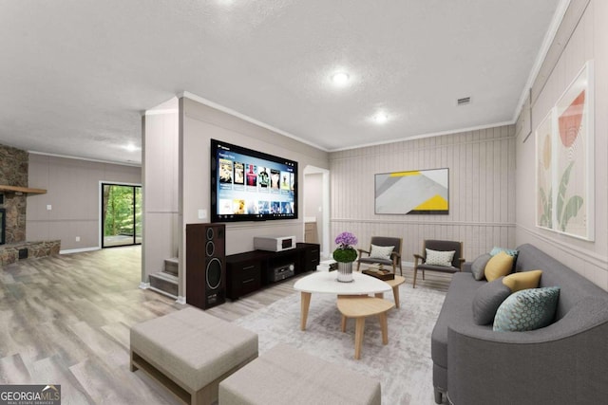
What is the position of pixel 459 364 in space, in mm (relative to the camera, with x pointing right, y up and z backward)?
(832, -870, -1433)

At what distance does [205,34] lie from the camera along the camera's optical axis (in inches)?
91.7

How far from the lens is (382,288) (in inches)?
109

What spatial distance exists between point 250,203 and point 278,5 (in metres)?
2.93

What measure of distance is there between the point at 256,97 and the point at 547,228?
11.6 feet

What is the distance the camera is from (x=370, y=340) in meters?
2.52

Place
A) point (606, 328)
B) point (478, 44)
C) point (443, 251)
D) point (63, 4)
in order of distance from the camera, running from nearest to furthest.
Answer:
point (606, 328)
point (63, 4)
point (478, 44)
point (443, 251)

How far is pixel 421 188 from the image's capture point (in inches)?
218

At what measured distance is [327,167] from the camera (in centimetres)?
678

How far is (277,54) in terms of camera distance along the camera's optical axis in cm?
264

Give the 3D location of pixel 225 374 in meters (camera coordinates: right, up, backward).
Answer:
(-0.49, -1.06, -1.66)

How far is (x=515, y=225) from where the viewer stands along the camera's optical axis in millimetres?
4621

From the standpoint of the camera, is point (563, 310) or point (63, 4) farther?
point (63, 4)

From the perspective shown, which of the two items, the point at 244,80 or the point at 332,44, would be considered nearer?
the point at 332,44

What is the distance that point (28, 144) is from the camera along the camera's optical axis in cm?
614

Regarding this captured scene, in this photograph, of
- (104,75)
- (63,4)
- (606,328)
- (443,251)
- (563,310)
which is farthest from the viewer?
(443,251)

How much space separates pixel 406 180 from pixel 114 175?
8.47 m

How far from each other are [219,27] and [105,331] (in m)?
3.11

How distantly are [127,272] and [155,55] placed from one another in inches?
169

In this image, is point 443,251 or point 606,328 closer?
point 606,328

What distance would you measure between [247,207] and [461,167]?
408 cm

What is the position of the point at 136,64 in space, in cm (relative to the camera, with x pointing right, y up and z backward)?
(-176, 145, -280)

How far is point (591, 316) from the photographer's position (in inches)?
45.8
